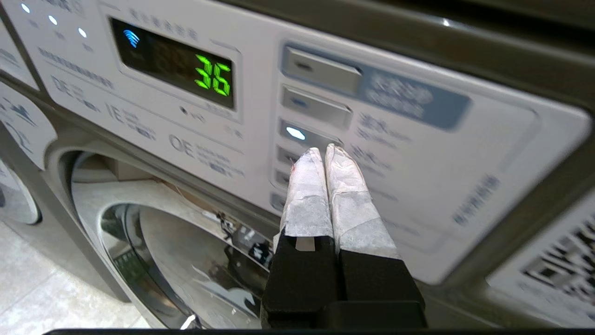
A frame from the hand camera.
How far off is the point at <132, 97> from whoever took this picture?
16.5 centimetres
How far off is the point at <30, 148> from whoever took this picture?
34.6 centimetres
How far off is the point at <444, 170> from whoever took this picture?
10.9 centimetres
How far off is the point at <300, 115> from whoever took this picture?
12.0 centimetres
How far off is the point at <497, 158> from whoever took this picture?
9.7 centimetres
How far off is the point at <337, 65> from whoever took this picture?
10.0 centimetres
